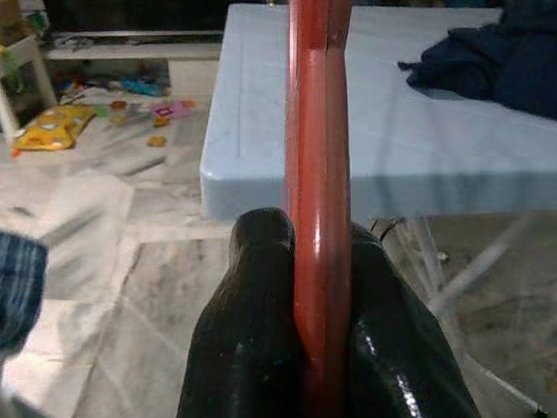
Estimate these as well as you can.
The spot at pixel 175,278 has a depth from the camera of 117.7 centimeters.
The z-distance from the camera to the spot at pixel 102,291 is 112.9 centimeters.
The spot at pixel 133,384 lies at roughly 91.5 centimeters from the camera.
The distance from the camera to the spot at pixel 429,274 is 72.7 centimeters.
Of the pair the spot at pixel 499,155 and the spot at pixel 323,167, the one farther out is the spot at pixel 499,155.
